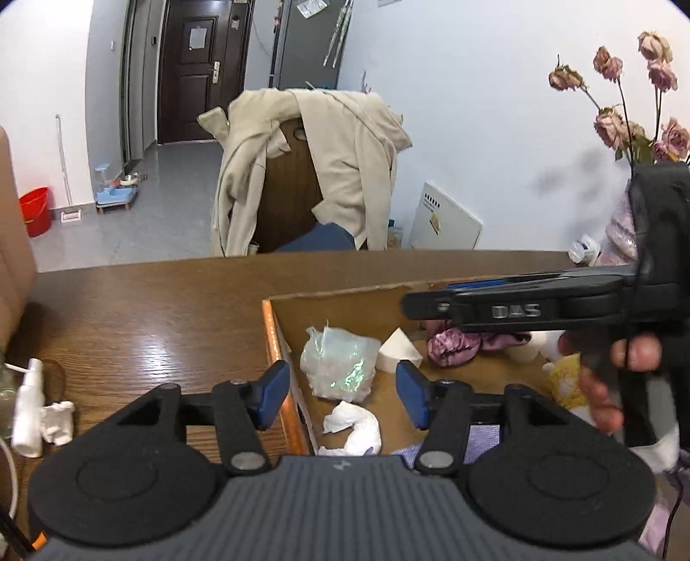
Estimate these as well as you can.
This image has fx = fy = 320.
Point 236,53: more than 5000 millimetres from the lens or not?
no
Point 431,42: more than 3000 millimetres from the lens or not?
no
Point 460,219: more than 2000 millimetres from the lens or not?
no
Point 183,224: more than 4000 millimetres from the lens or not?
no
Point 339,189: more than 580 millimetres from the lens or not?
yes
Point 162,163: more than 2000 millimetres from the lens or not?
yes
